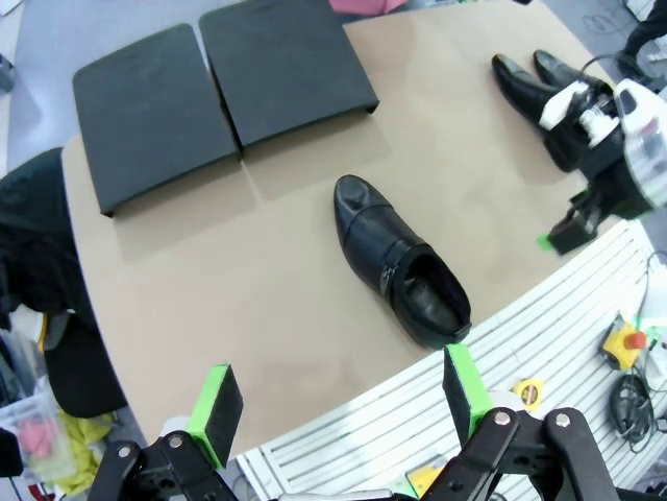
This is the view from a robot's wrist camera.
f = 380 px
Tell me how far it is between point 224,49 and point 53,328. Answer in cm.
93.9 centimetres

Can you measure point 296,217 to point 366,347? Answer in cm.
20.5 centimetres

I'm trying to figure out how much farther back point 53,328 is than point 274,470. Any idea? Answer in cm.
32.4 centimetres

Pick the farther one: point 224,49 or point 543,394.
point 543,394

